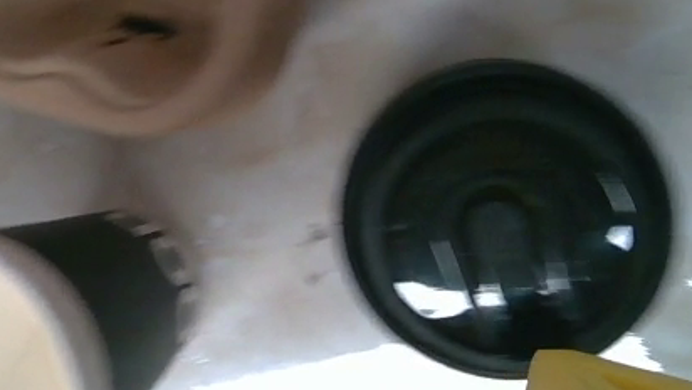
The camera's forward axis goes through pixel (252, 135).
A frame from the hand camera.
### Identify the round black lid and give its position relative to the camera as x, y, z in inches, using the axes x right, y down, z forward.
[2.7, 0.8, 6.9]

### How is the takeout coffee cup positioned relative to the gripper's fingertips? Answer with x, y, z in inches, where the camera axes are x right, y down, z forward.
[-2.3, 0.7, 2.8]

